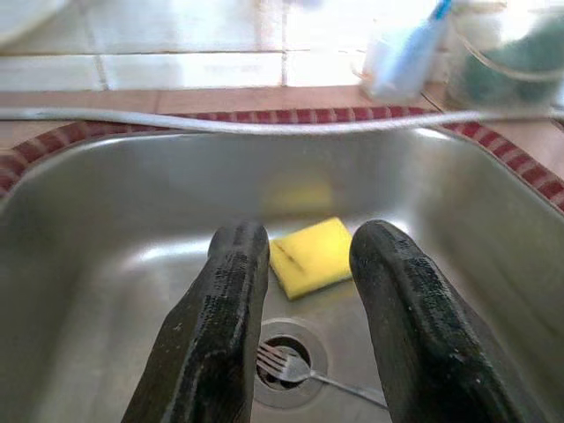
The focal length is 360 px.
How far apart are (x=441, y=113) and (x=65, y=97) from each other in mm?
374

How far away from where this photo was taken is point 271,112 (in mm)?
345

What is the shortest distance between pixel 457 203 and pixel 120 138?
326 millimetres

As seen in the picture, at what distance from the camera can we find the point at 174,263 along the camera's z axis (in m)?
0.383

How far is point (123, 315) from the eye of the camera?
343mm

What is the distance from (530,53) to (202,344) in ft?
1.189

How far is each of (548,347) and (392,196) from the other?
191 mm

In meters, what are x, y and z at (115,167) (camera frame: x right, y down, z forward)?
(-0.155, -0.039, 0.321)

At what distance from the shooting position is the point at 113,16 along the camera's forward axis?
1.083 ft

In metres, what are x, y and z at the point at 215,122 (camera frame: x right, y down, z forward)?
(-0.064, -0.080, 0.322)

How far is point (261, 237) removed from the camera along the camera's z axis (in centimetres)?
9.0

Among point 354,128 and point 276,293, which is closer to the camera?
point 354,128

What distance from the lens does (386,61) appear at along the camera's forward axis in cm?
33.9

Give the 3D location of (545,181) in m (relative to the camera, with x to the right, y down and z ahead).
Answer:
(0.200, -0.023, 0.270)

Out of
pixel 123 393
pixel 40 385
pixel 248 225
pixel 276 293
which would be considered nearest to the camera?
pixel 248 225

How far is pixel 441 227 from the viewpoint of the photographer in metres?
0.374

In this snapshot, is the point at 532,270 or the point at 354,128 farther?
the point at 354,128

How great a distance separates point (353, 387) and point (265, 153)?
226mm

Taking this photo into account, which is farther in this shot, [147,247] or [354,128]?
[147,247]

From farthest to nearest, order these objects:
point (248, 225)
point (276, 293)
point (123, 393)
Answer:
point (276, 293) > point (123, 393) > point (248, 225)

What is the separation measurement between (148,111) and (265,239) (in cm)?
29.5

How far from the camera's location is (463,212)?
34.4cm

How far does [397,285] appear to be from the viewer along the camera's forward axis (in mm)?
71
